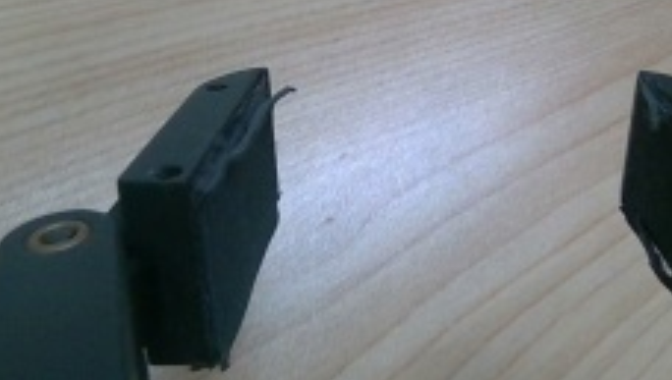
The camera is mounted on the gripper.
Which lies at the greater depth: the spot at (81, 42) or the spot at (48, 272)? The spot at (81, 42)
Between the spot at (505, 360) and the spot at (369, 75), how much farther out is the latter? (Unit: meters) 0.022 meters
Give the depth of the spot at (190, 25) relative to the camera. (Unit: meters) 0.152 meters
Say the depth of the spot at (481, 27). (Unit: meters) 0.173 meters
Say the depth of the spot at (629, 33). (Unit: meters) 0.185 meters
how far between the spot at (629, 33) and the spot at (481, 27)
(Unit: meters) 0.052 meters
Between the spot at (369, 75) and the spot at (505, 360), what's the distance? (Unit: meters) 0.074 meters
